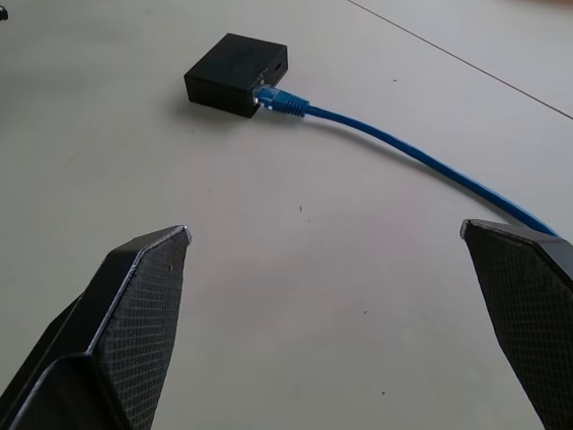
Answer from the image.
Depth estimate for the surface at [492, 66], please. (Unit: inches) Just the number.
10.1
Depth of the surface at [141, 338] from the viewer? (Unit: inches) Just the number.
2.7
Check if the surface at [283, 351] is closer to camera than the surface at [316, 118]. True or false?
True
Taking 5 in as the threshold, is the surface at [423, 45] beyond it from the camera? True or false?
True
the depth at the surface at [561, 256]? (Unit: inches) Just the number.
2.8
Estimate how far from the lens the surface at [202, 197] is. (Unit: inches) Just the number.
7.6
